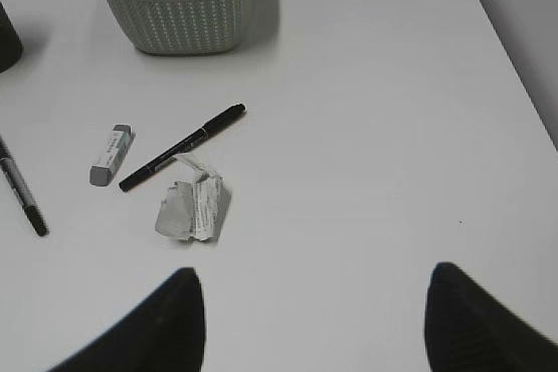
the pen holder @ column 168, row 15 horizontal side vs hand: left
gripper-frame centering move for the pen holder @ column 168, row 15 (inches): left 5.4 and up 1.5
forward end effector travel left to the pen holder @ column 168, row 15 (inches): 16.3
